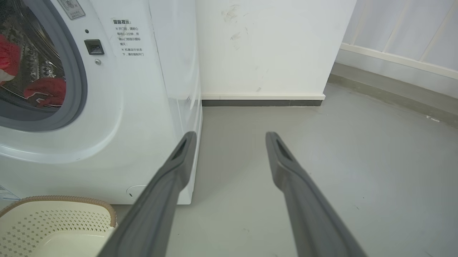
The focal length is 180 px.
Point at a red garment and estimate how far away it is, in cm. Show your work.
Position in the image: (45, 91)
Edges: (44, 77), (44, 105)
Size in the image = 105 - 77 = 28 px
True size ≈ 6.7 cm
Distance = focal length × true size / size in the image = 180 × 6.7 / 28 = 43.1 cm
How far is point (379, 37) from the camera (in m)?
1.134
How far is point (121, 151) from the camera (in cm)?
36.9
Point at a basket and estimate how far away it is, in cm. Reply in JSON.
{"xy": [53, 225], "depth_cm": 45.4}
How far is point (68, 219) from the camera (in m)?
0.448
